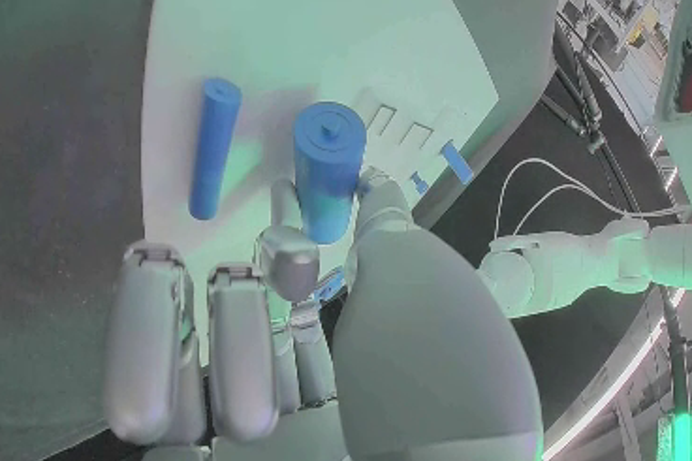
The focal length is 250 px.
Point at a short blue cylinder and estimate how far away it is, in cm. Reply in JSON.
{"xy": [220, 96], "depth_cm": 7.2}
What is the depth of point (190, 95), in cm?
7.4
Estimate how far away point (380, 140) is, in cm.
15.9
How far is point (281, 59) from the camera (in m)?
0.089
